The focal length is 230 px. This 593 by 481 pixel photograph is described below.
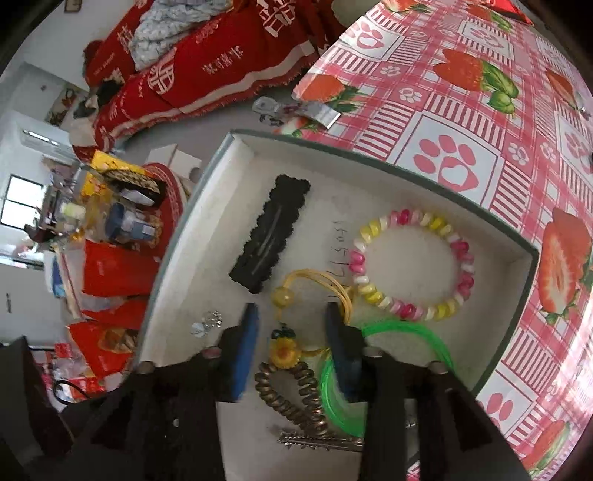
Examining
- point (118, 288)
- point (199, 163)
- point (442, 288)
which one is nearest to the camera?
point (442, 288)

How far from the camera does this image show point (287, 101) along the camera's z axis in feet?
2.737

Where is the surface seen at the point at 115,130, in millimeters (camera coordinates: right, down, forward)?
(-1368, -960, 1198)

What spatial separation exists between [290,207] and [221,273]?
0.074m

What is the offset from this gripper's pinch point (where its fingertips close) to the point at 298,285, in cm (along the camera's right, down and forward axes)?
(0.4, -1.6, 1.1)

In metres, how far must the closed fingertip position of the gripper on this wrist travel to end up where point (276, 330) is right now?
0.014

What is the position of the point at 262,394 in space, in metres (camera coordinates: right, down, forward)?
(-0.017, 0.089, 0.123)

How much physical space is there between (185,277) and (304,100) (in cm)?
18.4

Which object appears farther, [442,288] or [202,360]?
[442,288]

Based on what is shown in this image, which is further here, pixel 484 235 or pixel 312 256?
pixel 312 256

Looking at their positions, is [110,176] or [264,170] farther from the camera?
[110,176]

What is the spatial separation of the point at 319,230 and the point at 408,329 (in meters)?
0.078

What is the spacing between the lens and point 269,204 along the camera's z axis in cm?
15.3

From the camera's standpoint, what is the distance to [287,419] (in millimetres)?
128

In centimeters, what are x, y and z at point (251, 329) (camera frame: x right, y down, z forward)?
(-1.8, 3.6, 10.0)

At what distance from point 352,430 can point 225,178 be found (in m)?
0.194

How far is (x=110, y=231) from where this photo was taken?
0.434 metres

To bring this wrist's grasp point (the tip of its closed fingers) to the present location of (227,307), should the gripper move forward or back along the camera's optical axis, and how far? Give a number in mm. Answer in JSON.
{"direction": "forward", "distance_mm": 33}

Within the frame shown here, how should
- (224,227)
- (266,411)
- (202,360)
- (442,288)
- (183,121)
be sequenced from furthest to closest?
(183,121) > (224,227) > (266,411) > (442,288) > (202,360)

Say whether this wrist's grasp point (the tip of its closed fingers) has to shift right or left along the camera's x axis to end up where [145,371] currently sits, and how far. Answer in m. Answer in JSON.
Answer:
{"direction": "left", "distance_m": 0.055}

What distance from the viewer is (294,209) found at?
144 mm

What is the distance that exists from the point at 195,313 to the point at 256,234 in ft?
0.291

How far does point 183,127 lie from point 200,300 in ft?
4.617

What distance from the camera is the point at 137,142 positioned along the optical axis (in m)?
1.439

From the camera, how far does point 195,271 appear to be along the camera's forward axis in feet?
0.596

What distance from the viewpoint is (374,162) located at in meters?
0.104

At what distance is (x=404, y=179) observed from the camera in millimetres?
98
